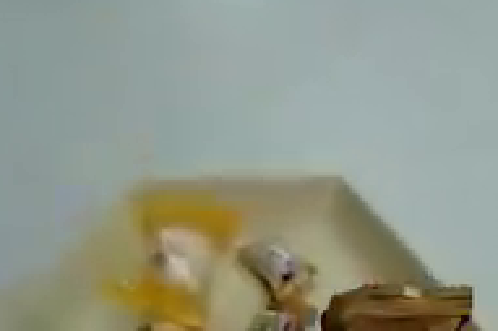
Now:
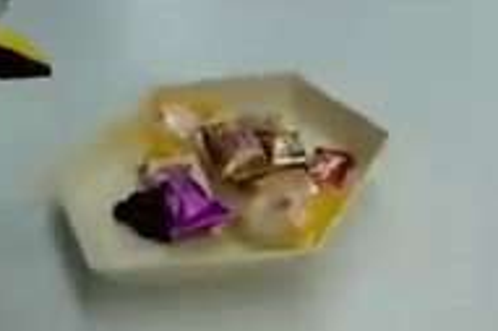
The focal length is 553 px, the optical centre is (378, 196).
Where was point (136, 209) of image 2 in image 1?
out of view
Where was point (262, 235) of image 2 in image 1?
out of view
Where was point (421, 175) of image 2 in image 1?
out of view
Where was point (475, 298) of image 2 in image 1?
out of view
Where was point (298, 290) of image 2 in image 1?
out of view
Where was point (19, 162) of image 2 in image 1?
out of view
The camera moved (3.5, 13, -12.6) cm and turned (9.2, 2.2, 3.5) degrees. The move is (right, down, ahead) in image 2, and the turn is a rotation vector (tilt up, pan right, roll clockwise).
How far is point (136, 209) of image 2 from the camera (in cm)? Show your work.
Same point in image 1: out of view, so can't triangulate
Depth ≈ 31.4 cm
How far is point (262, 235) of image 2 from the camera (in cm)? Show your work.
Same point in image 1: out of view, so can't triangulate
Depth ≈ 29.7 cm
